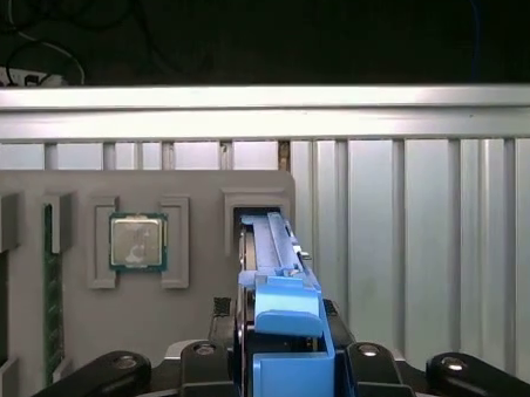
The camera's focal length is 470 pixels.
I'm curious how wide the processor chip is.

About 1.4 in.

